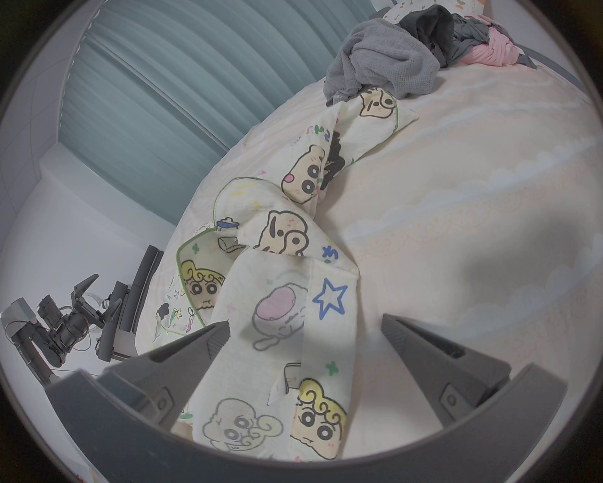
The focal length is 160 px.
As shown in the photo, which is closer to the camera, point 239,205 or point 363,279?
point 363,279

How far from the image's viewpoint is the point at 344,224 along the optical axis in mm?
120

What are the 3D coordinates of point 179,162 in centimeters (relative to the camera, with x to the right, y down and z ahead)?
(-127.4, -83.1, 135.6)

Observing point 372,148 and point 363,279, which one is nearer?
point 363,279

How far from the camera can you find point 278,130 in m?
0.418

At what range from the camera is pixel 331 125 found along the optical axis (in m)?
0.127

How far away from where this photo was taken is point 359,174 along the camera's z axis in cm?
13.5

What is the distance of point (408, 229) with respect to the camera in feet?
0.289

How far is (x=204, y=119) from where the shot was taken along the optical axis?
1.070 m

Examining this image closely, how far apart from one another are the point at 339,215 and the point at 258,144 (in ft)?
1.602

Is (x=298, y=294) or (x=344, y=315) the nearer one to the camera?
(x=344, y=315)

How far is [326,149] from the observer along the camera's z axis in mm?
127

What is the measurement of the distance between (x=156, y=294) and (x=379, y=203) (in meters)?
0.781

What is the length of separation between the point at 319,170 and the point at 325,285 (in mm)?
91

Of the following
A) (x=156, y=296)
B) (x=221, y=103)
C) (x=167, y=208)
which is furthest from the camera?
(x=167, y=208)

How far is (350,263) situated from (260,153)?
41.3 cm

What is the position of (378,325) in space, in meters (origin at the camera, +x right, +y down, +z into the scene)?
(0.042, 0.045, 0.076)

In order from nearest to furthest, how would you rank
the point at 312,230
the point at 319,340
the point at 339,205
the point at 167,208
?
1. the point at 319,340
2. the point at 312,230
3. the point at 339,205
4. the point at 167,208

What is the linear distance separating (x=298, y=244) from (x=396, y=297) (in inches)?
2.64

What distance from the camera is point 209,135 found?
3.872 feet

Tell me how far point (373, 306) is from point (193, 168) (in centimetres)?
196.1

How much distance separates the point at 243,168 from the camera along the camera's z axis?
1.417 feet

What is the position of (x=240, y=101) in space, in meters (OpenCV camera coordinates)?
(-0.481, -1.117, 0.998)
